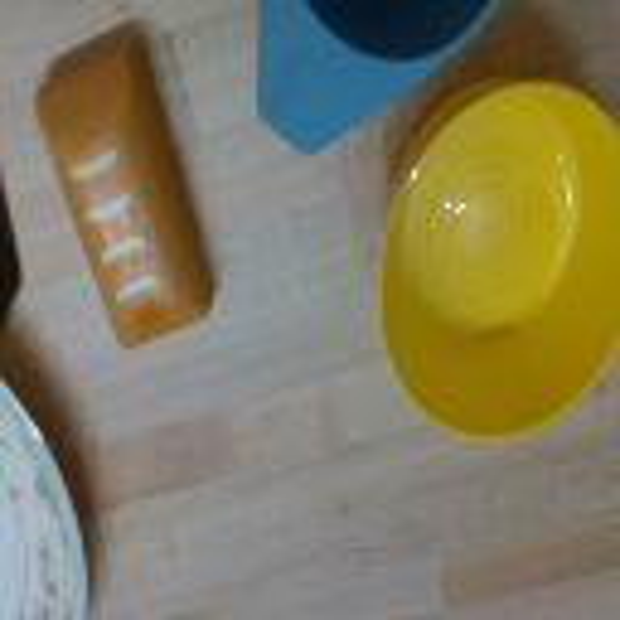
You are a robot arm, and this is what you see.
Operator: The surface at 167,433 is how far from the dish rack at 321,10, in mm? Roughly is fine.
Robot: Not in this picture
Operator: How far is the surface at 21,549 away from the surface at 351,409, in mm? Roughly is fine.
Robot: 191
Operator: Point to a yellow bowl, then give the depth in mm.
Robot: 506,254, 285 mm
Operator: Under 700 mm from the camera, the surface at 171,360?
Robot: Yes
